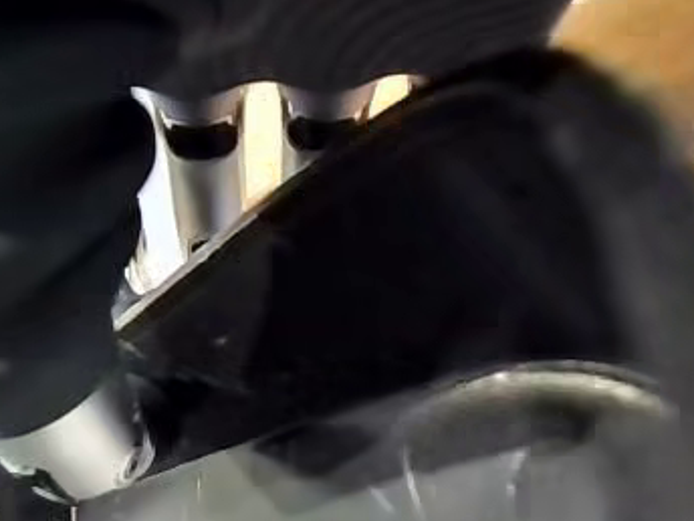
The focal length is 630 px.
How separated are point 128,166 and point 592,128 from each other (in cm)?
9.8

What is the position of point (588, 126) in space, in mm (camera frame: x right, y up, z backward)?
(46, 25, -139)

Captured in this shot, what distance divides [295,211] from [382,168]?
1.9cm

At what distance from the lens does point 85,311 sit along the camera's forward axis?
0.089 metres

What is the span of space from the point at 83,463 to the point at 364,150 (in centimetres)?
8.6

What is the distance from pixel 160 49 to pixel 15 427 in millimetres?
65

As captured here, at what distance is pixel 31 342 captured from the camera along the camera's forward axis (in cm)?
8.5

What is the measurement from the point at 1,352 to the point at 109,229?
0.024 metres

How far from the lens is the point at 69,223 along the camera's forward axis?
7.3 cm

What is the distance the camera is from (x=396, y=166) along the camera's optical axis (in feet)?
0.435

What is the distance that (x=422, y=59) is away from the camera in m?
0.088

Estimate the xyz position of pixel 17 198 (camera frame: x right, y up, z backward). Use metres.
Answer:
(-0.035, 0.007, -0.066)

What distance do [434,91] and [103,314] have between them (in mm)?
69

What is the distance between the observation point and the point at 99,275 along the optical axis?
87 mm

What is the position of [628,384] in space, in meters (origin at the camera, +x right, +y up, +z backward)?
(0.059, -0.027, -0.144)

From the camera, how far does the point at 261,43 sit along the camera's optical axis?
0.255 feet

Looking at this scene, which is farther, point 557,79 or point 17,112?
point 557,79

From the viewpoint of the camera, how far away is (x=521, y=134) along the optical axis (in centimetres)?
13.4

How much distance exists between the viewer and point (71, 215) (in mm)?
73
